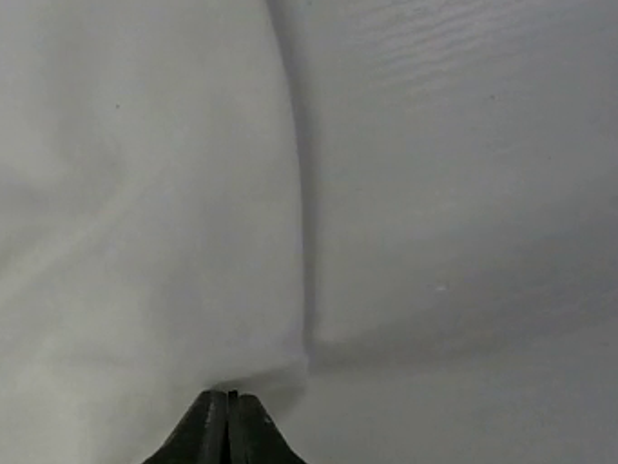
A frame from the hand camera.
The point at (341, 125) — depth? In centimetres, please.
approx. 14.3 cm

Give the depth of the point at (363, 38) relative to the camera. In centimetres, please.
approx. 14.0 cm

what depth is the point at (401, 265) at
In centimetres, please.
approx. 15.1 cm

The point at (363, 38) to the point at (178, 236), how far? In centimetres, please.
approx. 5.2 cm

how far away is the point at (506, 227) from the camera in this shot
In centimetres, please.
approx. 15.0 cm

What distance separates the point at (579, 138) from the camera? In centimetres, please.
approx. 14.6 cm

